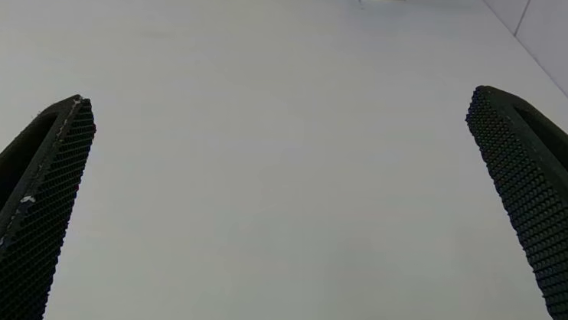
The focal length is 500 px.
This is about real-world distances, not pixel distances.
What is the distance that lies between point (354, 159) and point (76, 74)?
21.7 centimetres

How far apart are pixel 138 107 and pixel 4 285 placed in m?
0.279

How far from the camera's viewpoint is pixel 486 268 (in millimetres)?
268

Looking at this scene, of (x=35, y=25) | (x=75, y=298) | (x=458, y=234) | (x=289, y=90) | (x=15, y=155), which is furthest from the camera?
(x=35, y=25)

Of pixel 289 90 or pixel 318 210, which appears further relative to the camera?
pixel 289 90

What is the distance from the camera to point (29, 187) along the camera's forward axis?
0.088 metres

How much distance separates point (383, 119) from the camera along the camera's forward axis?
35.6 centimetres

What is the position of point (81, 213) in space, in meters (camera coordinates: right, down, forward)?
(-0.112, 0.029, 0.269)

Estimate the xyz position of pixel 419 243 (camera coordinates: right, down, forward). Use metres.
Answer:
(0.071, 0.044, 0.276)

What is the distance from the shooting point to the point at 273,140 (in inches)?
12.93

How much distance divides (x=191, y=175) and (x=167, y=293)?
0.263 ft

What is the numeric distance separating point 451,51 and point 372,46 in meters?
0.067

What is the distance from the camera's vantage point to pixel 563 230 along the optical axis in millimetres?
92

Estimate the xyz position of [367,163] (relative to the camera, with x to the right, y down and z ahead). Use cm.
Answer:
(5.1, 0.2, 32.0)

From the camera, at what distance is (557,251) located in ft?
0.307

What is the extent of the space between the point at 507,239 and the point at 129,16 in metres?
0.351

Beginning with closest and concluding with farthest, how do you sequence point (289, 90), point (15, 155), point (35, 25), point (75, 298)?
point (15, 155)
point (75, 298)
point (289, 90)
point (35, 25)

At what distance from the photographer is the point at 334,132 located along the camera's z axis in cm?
34.1

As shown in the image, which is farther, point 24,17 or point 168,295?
point 24,17

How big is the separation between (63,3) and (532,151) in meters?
0.459

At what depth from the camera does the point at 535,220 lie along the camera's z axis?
0.101 metres

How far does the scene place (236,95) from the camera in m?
0.363
